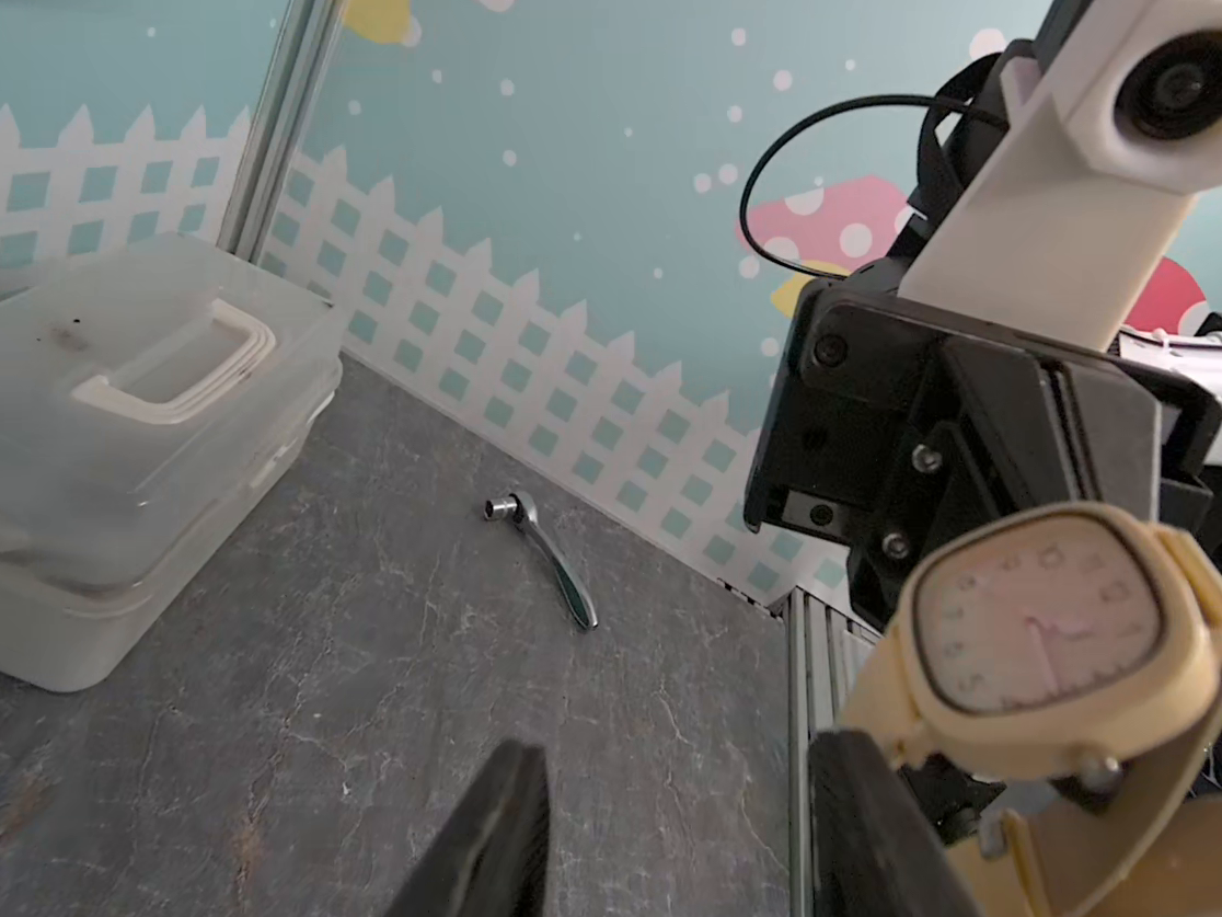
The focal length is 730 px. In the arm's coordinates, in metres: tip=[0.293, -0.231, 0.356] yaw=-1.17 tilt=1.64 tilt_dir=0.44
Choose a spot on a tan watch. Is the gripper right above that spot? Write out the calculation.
Tan watch: at (1067, 653)
Going straight down, the gripper lands: below the image
Error right in the image ≈ 0.036 m
Error up in the image ≈ 0.003 m
Image right, in the arm's axes = (cos(yaw), sin(yaw)) = (cos(-1.17), sin(-1.17)) = (0.390, -0.921)
Image up, in the arm's axes = (-sin(yaw), cos(yaw)) = (0.921, 0.390)
Move = error right × image right + error up × image up = 0.036 × (0.390, -0.921) + 0.003 × (0.921, 0.390) = (0.017, -0.032) m
Target = tip + move = (0.293, -0.231) + (0.017, -0.032) = (0.310, -0.263) m
Length of the move = √(0.017² + (-0.032)²) = 0.036 m
Lined up (within 0.02 m)? 0.036 ≥ 0.02, so no
